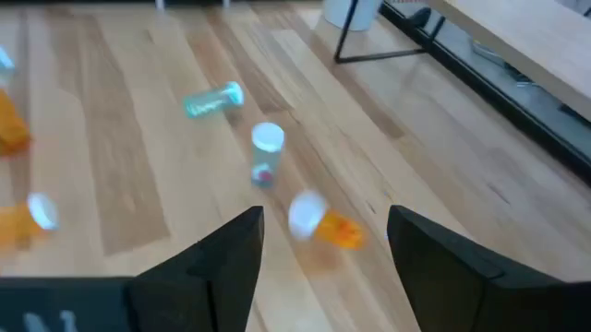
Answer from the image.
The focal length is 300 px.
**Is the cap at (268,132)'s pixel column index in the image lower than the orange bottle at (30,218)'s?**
No

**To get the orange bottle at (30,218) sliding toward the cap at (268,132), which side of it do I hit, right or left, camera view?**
Left

